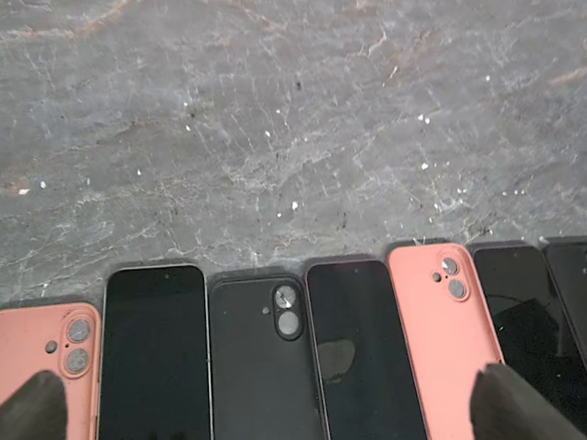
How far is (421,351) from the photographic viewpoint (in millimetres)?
390

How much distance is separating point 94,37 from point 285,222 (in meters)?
0.25

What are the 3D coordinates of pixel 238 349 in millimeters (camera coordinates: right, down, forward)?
(-40, 82, 355)

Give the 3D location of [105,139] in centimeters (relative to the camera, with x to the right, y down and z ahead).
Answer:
(-16.0, -6.6, 39.3)

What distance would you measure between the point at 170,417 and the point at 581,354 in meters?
0.33

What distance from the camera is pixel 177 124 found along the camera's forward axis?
1.359 ft

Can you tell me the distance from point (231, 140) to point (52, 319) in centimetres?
19.1

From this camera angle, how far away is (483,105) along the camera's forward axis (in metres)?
0.51

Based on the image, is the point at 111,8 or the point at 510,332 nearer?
the point at 510,332

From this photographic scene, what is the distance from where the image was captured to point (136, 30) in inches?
17.36

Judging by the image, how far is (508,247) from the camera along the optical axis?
447mm

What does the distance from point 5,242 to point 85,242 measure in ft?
0.18

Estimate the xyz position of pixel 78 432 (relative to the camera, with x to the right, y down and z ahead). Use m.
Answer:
(-0.134, 0.120, 0.314)

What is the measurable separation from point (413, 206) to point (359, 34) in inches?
7.71

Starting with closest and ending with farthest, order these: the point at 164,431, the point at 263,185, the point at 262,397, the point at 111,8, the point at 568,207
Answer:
the point at 164,431
the point at 262,397
the point at 263,185
the point at 111,8
the point at 568,207

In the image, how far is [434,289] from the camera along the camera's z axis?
0.41 meters

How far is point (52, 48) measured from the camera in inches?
16.23

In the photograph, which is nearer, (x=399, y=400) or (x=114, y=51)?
(x=399, y=400)

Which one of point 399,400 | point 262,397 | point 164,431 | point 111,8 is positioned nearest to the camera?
point 164,431

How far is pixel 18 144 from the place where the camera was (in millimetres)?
374

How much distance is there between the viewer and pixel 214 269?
14.78 inches

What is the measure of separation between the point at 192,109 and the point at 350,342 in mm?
228

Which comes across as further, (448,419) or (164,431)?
(448,419)
